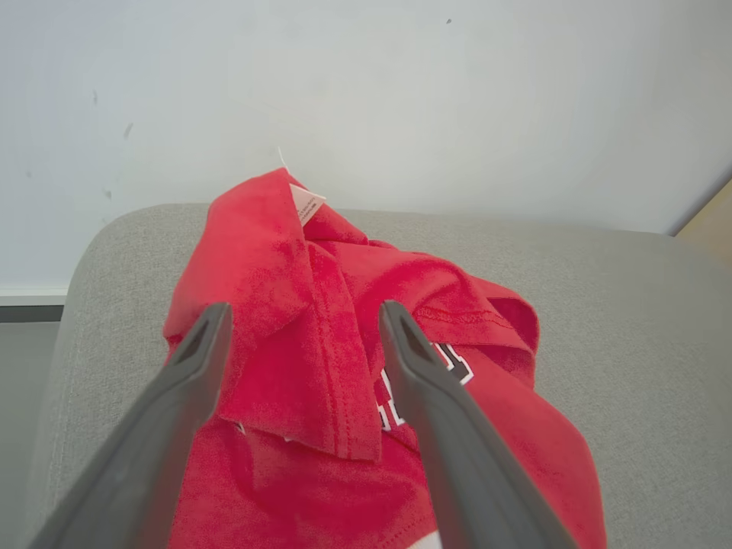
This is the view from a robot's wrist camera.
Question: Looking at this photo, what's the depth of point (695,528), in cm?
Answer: 22.2

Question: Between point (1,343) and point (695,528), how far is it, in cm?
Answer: 78.4

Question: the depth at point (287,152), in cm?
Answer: 50.2

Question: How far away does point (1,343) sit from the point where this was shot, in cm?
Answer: 48.4

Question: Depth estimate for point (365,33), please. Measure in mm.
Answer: 439

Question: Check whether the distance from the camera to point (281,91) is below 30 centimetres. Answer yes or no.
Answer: No

